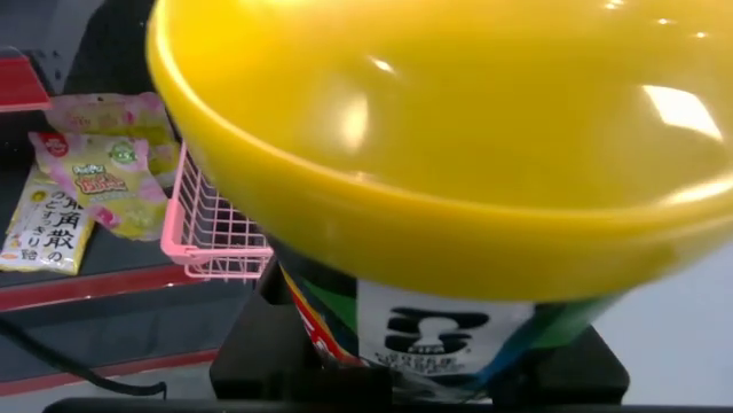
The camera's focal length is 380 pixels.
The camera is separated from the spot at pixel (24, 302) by 63.6 centimeters.
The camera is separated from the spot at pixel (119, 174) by 55.8 centimeters.
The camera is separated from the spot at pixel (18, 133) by 71.1 centimeters.
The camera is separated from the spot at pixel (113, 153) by 54.4 centimeters.
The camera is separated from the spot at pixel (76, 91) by 56.8 centimeters.
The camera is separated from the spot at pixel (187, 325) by 98.7 centimeters.
